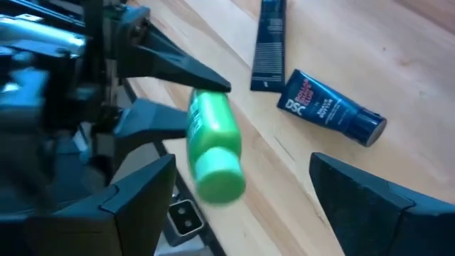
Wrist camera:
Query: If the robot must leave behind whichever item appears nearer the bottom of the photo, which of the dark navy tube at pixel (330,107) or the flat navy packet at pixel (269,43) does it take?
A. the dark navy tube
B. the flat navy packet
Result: B.
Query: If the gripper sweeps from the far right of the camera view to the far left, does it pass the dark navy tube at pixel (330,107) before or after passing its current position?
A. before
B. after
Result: A.
